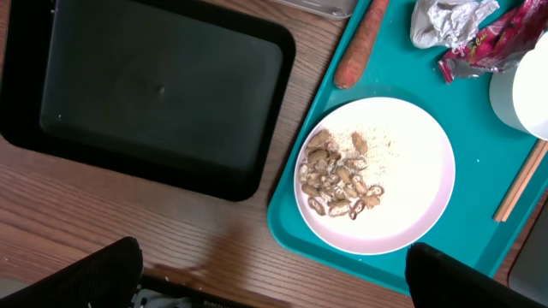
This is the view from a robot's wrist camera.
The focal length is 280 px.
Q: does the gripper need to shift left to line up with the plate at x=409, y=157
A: Nope.
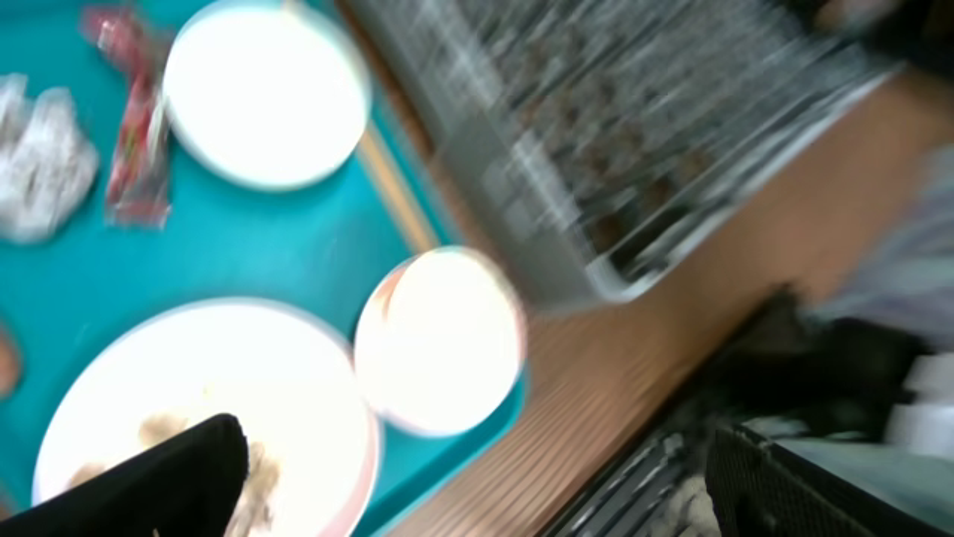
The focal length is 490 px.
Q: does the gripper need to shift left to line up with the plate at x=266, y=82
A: Yep.
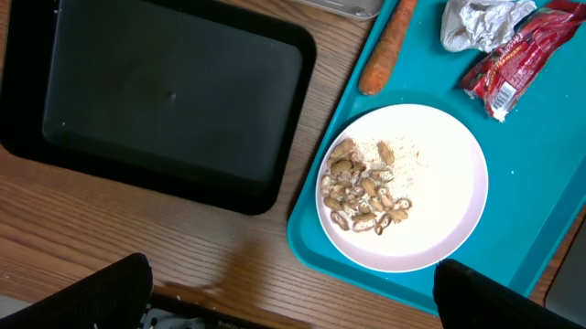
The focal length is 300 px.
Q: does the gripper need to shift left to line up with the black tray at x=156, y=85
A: Yep.
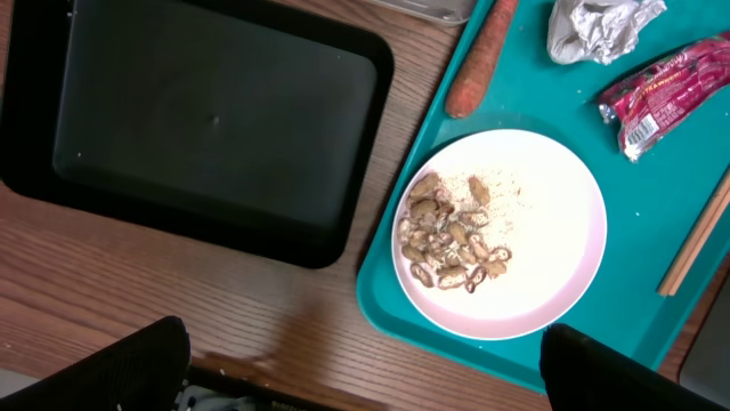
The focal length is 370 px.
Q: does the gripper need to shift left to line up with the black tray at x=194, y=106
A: Yep.
